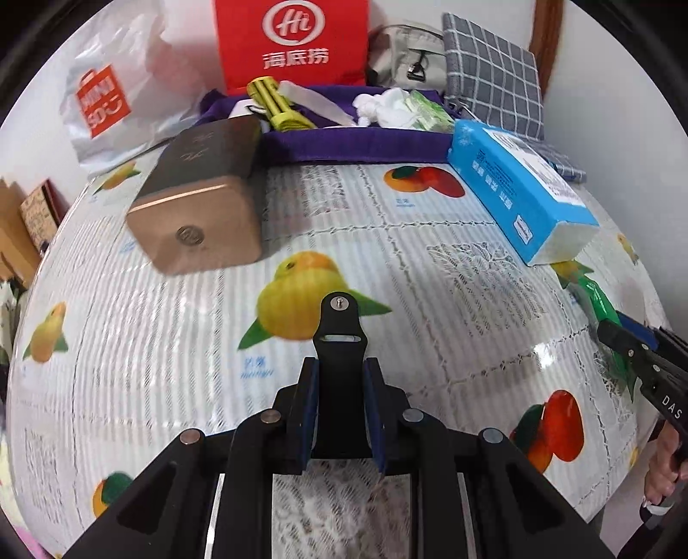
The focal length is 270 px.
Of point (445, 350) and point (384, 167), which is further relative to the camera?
point (384, 167)

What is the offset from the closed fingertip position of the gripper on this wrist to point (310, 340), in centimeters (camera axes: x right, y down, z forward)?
(-1.5, -1.3, 0.9)

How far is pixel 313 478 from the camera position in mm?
102

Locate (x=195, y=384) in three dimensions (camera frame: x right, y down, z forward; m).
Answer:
(-0.077, 0.046, 0.122)

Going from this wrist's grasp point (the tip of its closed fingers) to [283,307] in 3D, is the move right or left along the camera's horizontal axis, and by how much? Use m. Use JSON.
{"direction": "left", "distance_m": 0.032}

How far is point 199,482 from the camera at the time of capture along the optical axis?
2.02 inches

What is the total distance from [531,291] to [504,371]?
75 mm

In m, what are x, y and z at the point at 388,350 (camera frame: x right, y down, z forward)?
(0.026, 0.028, 0.138)

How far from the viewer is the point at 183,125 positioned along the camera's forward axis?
0.274 metres

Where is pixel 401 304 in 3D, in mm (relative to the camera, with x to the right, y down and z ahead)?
(37, 3, 154)

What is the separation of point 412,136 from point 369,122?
0.274ft

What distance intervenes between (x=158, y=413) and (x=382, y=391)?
0.121 meters

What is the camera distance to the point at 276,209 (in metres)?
0.197

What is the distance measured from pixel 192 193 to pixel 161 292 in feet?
0.257

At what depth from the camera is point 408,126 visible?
0.238 m

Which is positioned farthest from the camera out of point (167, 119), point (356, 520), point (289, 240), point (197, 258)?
point (167, 119)

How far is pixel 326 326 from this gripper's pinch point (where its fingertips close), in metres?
0.023

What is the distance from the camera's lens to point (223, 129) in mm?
156

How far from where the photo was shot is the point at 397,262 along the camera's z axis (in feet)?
0.561

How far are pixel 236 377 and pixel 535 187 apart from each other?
0.789 ft

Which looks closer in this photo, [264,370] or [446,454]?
[446,454]

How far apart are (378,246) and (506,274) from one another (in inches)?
3.99

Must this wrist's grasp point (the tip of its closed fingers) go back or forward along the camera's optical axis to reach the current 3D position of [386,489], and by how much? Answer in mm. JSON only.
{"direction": "back", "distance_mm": 30}

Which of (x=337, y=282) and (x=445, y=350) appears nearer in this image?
(x=445, y=350)

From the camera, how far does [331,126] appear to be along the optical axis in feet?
0.824

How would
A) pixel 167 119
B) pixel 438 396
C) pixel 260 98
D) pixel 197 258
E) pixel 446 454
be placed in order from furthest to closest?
pixel 167 119
pixel 260 98
pixel 197 258
pixel 438 396
pixel 446 454

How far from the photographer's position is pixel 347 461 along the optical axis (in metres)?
0.107
